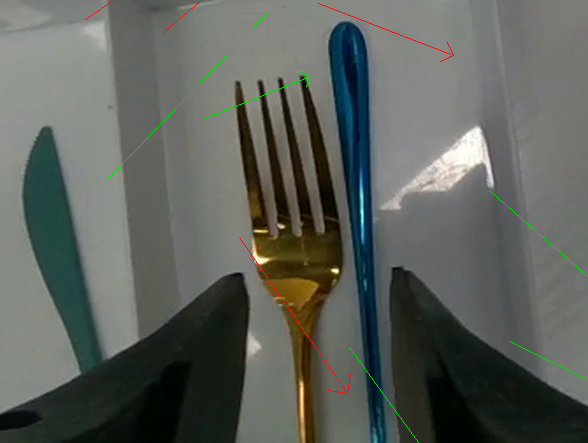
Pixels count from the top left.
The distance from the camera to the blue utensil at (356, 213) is 205 mm.
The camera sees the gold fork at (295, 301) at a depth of 204 mm.
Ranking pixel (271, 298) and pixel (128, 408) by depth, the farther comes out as pixel (271, 298).
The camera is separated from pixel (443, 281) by 203 mm.
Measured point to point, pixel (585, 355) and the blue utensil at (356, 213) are 78 mm apart.
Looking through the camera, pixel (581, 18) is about 200 mm away.
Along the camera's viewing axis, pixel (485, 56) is 197 mm out.
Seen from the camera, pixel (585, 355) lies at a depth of 197 mm.
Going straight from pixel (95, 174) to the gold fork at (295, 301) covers 75 mm.
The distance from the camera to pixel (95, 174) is 222 mm.
